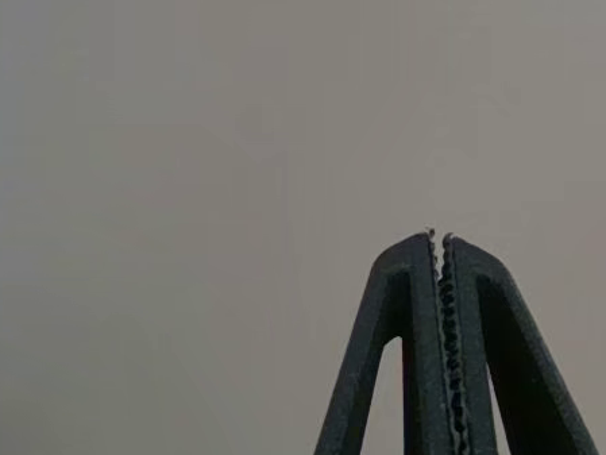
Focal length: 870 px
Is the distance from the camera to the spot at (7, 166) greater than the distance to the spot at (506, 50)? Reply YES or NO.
YES.

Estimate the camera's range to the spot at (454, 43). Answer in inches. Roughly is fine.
The estimated depth of the spot at (454, 43) from the camera is 18 inches.

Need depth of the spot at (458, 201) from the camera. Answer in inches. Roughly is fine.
The z-distance from the camera to the spot at (458, 201) is 20 inches.

